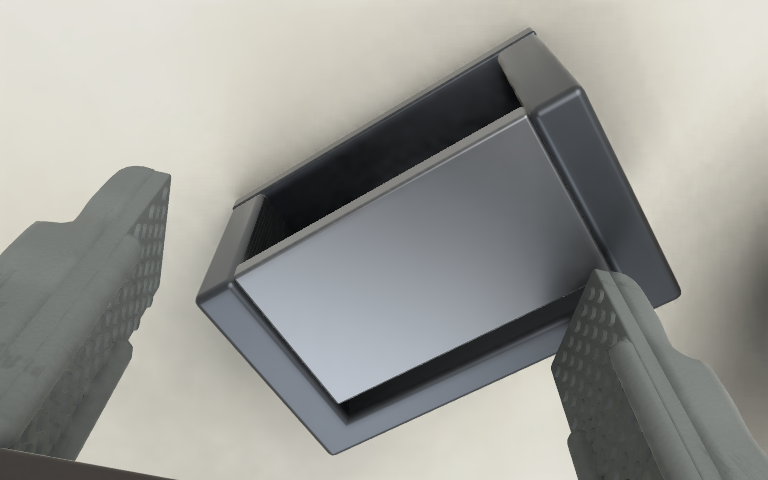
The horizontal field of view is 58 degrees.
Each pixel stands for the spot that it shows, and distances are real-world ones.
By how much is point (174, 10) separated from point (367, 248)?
8.6 cm

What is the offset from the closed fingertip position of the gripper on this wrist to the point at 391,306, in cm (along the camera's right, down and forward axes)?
(0.4, 0.8, 1.2)

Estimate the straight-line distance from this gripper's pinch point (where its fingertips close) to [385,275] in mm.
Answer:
8

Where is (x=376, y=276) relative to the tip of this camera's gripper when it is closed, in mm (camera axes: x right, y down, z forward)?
(0, 0, 8)

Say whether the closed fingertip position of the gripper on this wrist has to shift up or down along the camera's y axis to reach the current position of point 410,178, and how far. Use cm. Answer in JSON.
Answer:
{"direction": "up", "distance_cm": 2.1}

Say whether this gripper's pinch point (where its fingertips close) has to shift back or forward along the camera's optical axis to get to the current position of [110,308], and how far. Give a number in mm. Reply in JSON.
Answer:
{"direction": "back", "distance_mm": 35}

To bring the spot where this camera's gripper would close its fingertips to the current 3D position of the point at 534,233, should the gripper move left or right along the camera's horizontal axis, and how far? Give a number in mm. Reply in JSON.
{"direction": "right", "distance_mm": 36}

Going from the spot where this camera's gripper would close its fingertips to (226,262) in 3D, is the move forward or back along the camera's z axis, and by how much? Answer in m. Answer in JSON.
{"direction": "forward", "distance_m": 0.019}

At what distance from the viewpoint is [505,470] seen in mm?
267

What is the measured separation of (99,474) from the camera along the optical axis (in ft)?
0.205

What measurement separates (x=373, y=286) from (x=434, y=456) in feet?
0.410

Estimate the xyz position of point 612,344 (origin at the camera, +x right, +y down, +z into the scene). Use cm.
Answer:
(4.4, 2.0, 13.3)

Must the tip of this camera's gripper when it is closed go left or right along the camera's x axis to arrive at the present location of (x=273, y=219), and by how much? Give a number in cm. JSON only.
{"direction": "left", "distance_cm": 3.0}

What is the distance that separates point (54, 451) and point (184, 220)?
0.119 m

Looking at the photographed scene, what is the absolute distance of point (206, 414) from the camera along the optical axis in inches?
9.97

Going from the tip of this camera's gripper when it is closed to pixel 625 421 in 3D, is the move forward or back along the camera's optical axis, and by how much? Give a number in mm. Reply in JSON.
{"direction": "back", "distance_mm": 32}

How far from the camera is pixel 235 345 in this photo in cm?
17.0

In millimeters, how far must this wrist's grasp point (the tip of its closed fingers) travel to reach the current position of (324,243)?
14

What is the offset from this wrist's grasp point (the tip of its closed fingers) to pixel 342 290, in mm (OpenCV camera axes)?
(-7, 4, 10)

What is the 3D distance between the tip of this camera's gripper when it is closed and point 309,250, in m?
0.016
